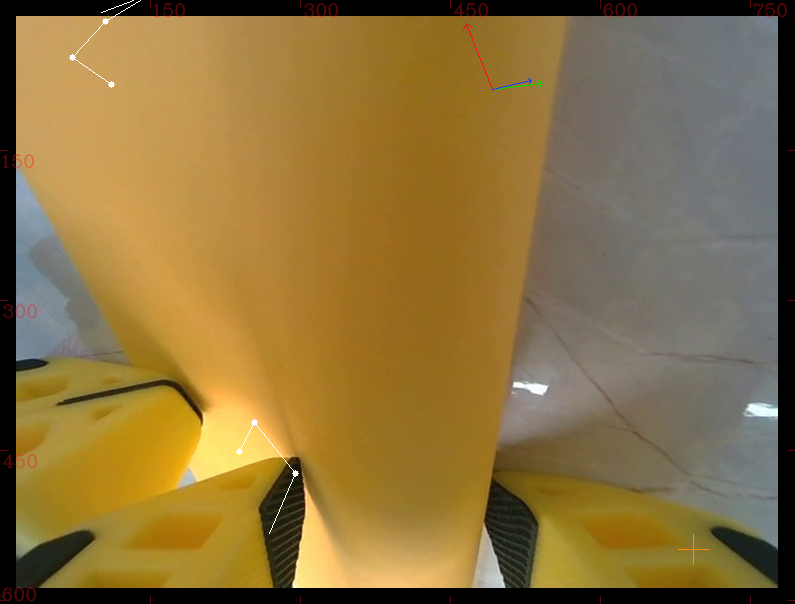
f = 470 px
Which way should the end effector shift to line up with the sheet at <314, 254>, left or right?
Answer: Left
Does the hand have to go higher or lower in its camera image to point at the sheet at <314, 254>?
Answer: Up
